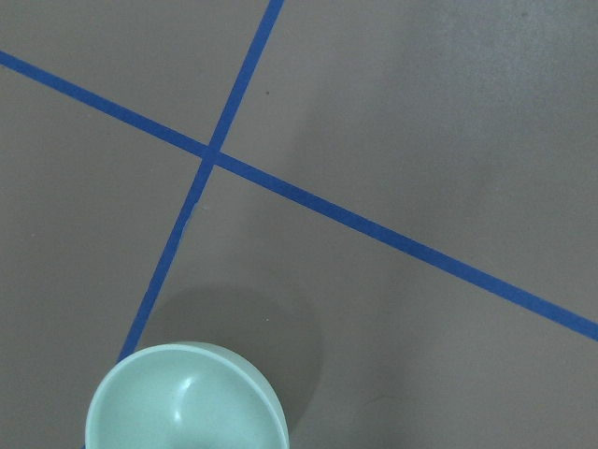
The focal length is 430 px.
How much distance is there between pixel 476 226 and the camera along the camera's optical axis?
0.919 feet

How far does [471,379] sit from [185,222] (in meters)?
0.23

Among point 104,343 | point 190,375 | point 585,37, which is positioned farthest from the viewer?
point 104,343

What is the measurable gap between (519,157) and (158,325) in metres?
0.28

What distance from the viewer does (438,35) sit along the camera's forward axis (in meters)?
0.28

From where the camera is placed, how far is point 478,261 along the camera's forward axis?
281 millimetres

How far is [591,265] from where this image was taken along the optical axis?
26.8 cm

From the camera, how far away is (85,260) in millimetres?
336

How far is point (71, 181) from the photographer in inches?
13.21

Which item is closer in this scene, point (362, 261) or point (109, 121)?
point (362, 261)

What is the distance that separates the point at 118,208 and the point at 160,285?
6.8 centimetres

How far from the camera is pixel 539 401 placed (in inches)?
10.88

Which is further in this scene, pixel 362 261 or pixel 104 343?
pixel 104 343

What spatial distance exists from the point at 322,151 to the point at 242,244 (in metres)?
0.09

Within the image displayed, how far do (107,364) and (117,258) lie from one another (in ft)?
0.27

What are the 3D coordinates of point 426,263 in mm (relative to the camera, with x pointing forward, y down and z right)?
(287, 27, 85)

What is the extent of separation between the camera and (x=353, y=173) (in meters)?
0.29

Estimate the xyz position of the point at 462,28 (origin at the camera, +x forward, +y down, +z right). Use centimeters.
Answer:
(27.7, -12.5, 10.5)

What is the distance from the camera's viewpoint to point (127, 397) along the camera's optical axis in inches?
11.38

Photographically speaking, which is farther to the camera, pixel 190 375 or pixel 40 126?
pixel 40 126

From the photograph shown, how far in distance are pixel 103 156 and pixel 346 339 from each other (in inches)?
8.93

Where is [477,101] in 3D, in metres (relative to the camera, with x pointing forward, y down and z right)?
(0.277, -0.078, 0.115)

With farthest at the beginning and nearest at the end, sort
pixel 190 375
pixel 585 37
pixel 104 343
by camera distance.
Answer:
pixel 104 343 > pixel 190 375 > pixel 585 37
